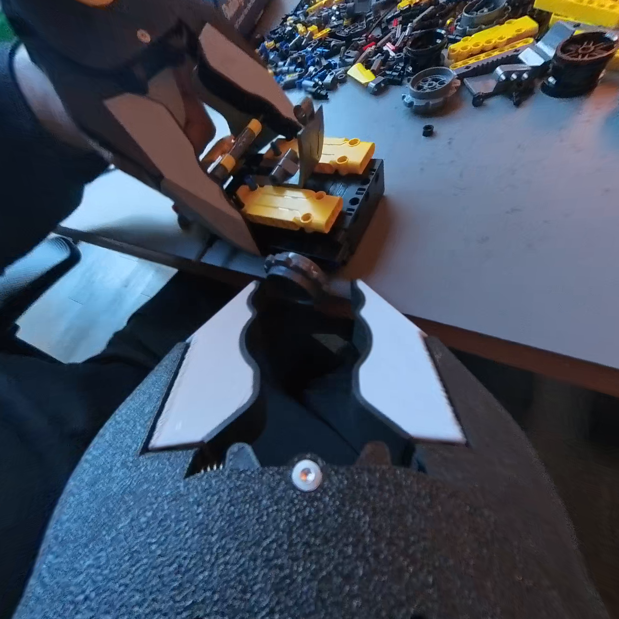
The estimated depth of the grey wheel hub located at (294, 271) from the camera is 13.4 cm.
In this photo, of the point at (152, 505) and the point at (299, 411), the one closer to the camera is the point at (152, 505).
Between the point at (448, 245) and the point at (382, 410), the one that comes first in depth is the point at (382, 410).
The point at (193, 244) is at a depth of 21.0 cm.
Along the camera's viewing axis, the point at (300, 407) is 23.3 cm out.
